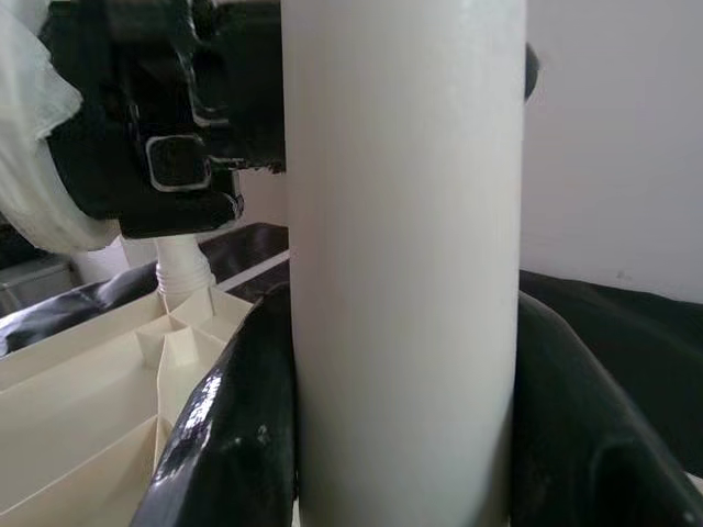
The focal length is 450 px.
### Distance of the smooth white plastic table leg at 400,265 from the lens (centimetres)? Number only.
5.7

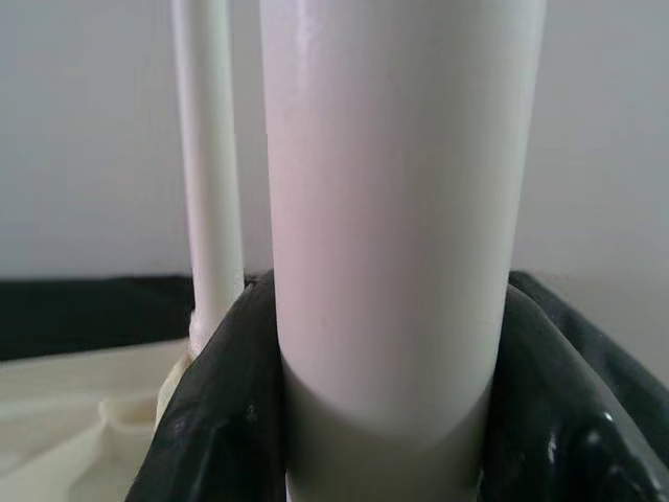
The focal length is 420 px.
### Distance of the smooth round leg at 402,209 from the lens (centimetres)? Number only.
5.5

